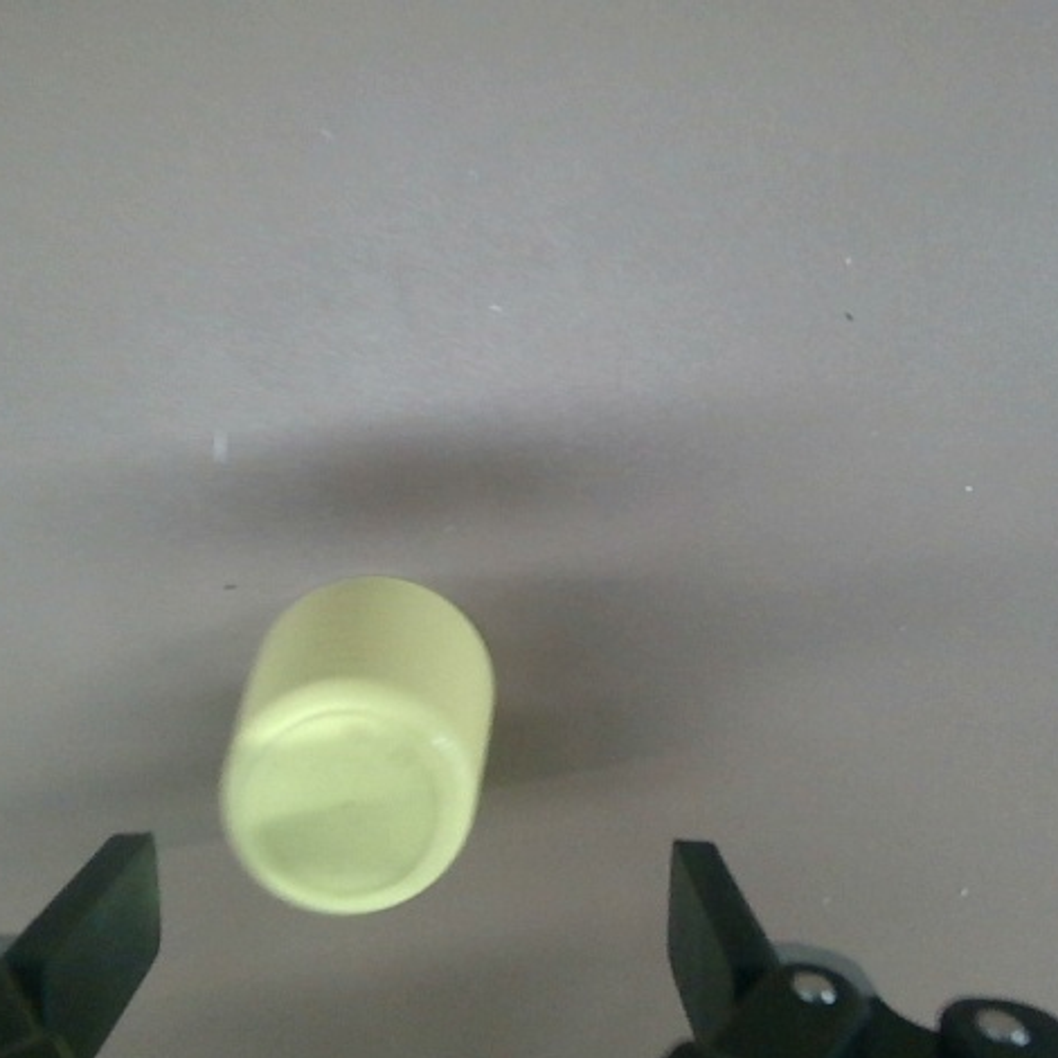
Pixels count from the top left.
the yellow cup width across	57 millimeters.
